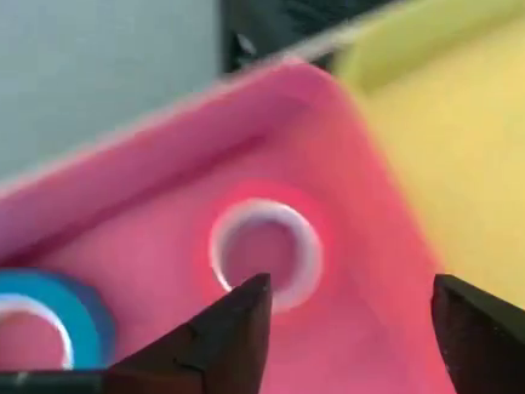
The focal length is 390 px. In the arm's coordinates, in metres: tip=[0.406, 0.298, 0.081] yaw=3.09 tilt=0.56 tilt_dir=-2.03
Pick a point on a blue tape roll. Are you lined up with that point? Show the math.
Blue tape roll: at (10, 286)
Spot straight below the gripper: (301, 283)
Offset right in the image ≈ -0.105 m
Offset up in the image ≈ 0.000 m
Image right, in the arm's axes = (cos(yaw), sin(yaw)) = (cos(3.09), sin(3.09)) = (-0.999, 0.052)
Image up, in the arm's axes = (-sin(yaw), cos(yaw)) = (-0.052, -0.999)
Move = offset right × image right + offset up × image up = -0.105 × (-0.999, 0.052) + 0.000 × (-0.052, -0.999) = (0.105, -0.005) m
Target = tip + move = (0.406, 0.298) + (0.105, -0.005) = (0.511, 0.293) m
Distance to move = √(0.105² + (-0.005)²) = 0.105 m
Lined up (within 0.02 m)? 0.105 ≥ 0.02, so no
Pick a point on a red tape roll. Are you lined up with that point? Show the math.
Red tape roll: at (269, 211)
Spot straight below the gripper: (301, 283)
Offset right in the image ≈ -0.016 m
Offset up in the image ≈ 0.029 m
Image right, in the arm's axes = (cos(yaw), sin(yaw)) = (cos(3.09), sin(3.09)) = (-0.999, 0.052)
Image up, in the arm's axes = (-sin(yaw), cos(yaw)) = (-0.052, -0.999)
Move = offset right × image right + offset up × image up = -0.016 × (-0.999, 0.052) + 0.029 × (-0.052, -0.999) = (0.014, -0.030) m
Target = tip + move = (0.406, 0.298) + (0.014, -0.030) = (0.420, 0.268) m
Distance to move = √(0.014² + (-0.030)²) = 0.033 m
Lined up (within 0.02 m)? 0.033 ≥ 0.02, so no
